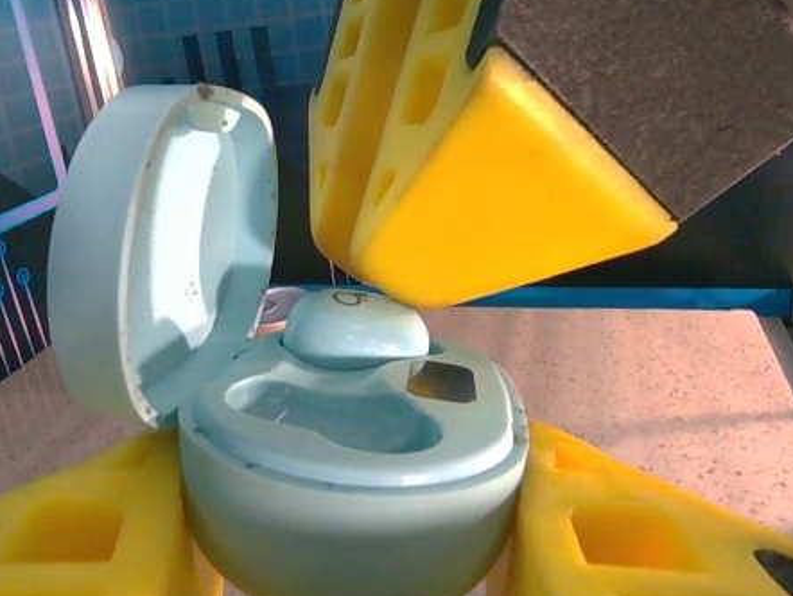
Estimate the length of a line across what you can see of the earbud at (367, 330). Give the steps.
Physical size ≈ 2.0 cm
Endpoints: (285, 325), (428, 334)
Size in pixels = √((428 - 285)² + (334 - 325)²) = 143 px
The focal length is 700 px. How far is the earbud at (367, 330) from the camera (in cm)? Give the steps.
Depth = focal length · physical size / size in pixels = 700 · 2.0 / 143 = 9.8 cm
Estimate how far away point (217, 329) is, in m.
0.10
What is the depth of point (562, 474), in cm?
7.3
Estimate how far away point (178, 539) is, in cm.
6.6
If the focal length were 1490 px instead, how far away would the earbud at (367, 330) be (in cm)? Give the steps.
Depth = focal length · physical size / size in pixels = 1490 · 2.0 / 143 = 20.8 cm
